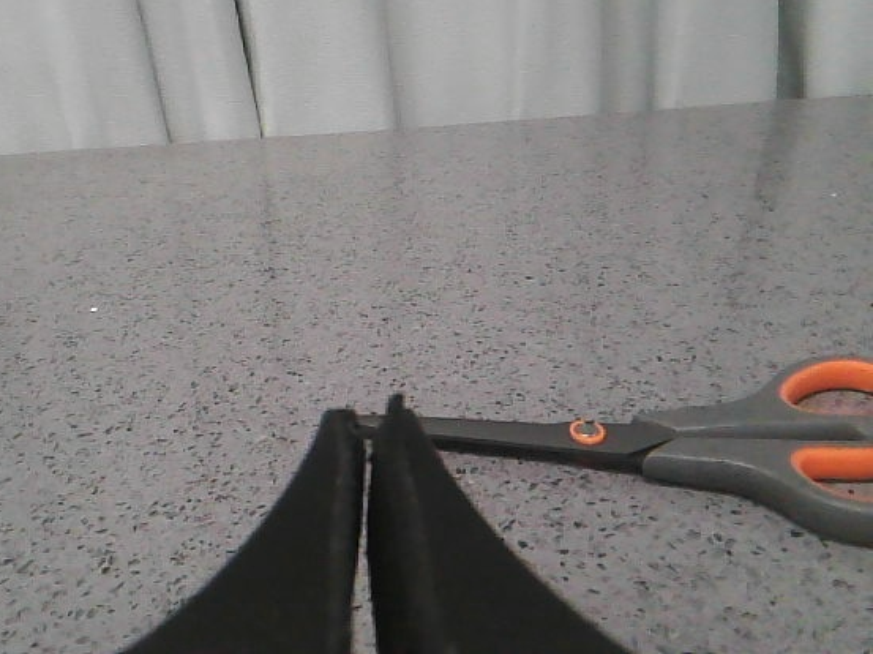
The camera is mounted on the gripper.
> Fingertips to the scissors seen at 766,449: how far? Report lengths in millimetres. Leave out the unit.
159
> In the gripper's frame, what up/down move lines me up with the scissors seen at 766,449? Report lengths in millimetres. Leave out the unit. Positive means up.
-62
